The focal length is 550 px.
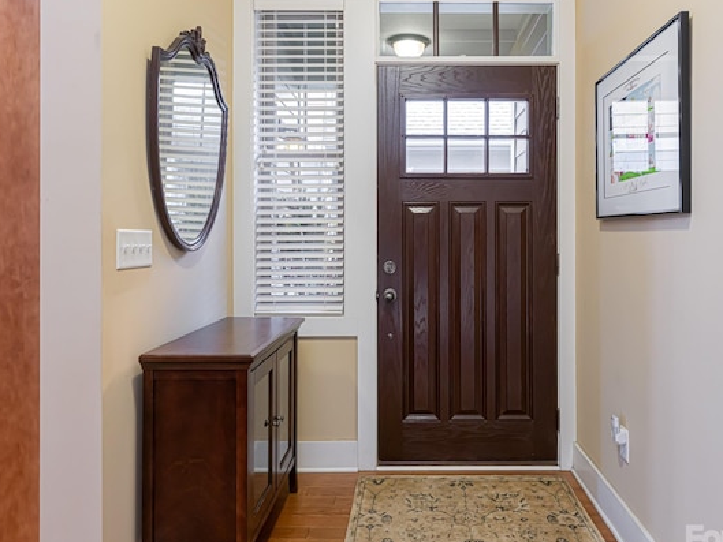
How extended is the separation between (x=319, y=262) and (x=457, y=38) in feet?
4.64

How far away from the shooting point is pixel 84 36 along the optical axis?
5.26ft

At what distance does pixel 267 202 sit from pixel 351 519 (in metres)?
1.63

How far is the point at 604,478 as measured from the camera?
2340 millimetres

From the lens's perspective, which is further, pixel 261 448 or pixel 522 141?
pixel 522 141

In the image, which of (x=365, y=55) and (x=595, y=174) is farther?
(x=365, y=55)

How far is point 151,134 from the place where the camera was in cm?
192

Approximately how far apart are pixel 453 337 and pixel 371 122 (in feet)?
4.02

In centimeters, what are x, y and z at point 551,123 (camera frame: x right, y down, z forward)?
(100, -78, 284)

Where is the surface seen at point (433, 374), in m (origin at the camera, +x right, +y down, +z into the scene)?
(0.39, 0.56, 2.90)

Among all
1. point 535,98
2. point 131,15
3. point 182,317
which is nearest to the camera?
point 131,15

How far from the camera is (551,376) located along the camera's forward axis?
2855 millimetres

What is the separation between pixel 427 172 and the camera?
114 inches

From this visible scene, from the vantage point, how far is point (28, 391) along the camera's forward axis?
1.73 metres

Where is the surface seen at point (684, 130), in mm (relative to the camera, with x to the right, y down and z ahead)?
(981, -428, 1620)

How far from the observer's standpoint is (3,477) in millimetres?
1673

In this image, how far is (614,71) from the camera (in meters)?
2.19

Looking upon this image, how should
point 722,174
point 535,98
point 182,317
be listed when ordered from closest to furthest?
point 722,174 < point 182,317 < point 535,98

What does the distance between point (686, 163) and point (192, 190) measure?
1.82 meters

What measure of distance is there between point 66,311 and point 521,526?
189 centimetres

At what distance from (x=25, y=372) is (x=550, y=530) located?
2.01m

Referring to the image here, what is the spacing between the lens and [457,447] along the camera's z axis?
9.46ft
